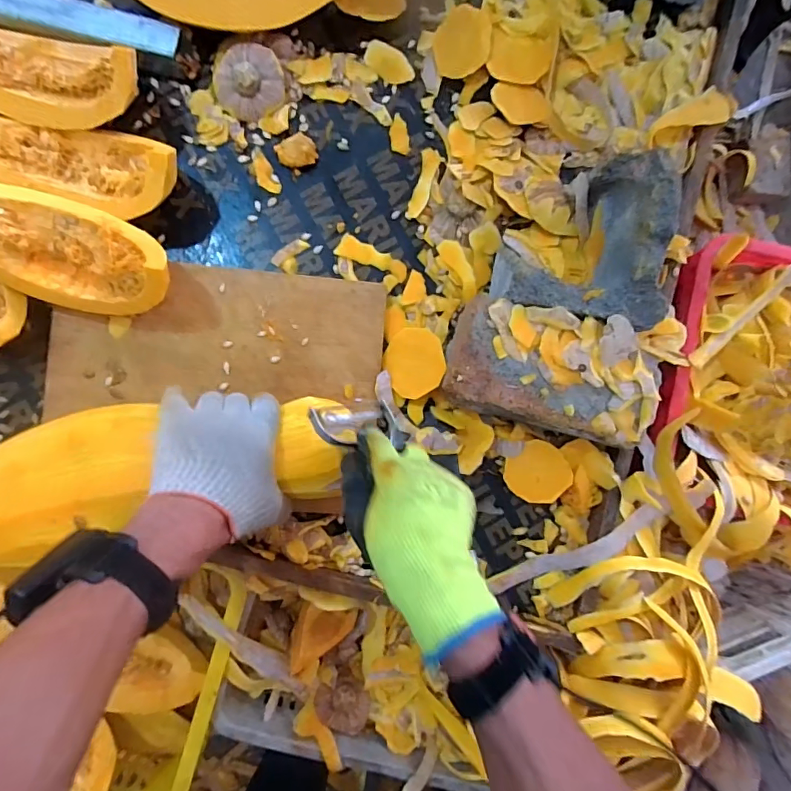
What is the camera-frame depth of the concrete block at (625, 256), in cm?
51.6
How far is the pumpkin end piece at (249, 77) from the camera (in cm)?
55.6
